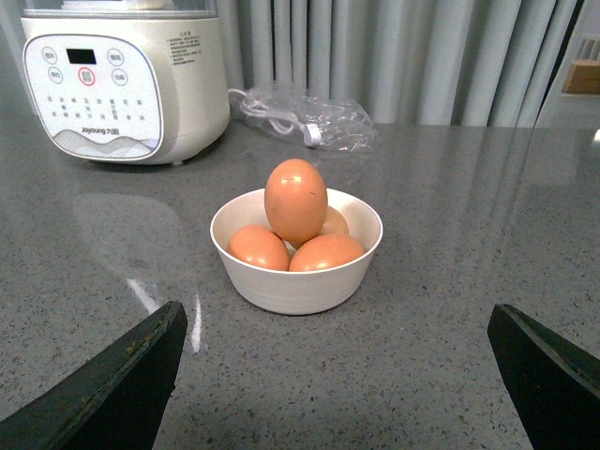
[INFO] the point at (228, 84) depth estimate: 645 mm.
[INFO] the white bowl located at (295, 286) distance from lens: 220 mm.
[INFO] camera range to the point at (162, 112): 402 mm.
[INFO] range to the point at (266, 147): 542 mm.
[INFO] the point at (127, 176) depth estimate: 448 mm.
